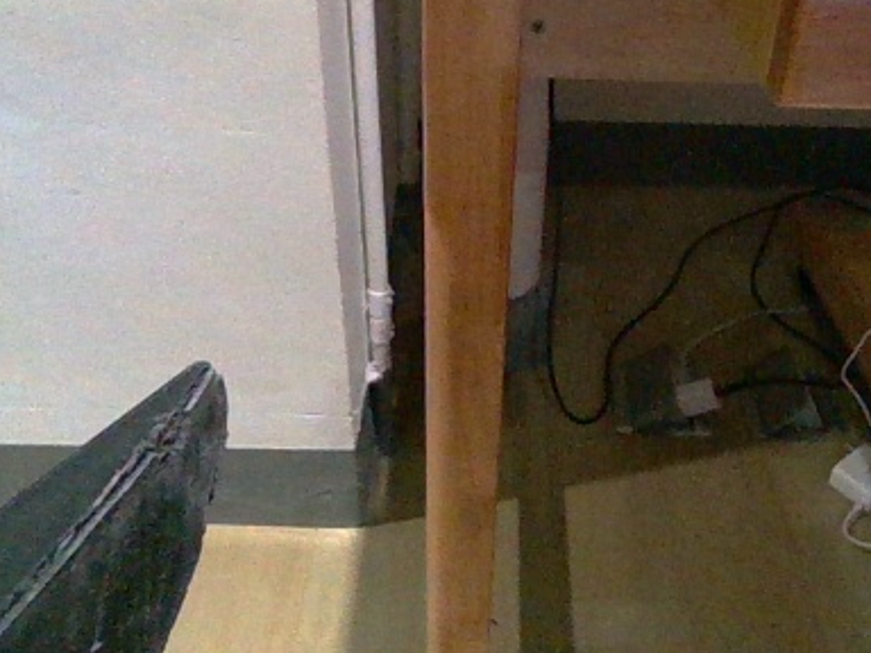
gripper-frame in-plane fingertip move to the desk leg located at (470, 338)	0.02 m to the left, then 0.20 m down
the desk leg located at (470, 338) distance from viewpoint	0.44 m
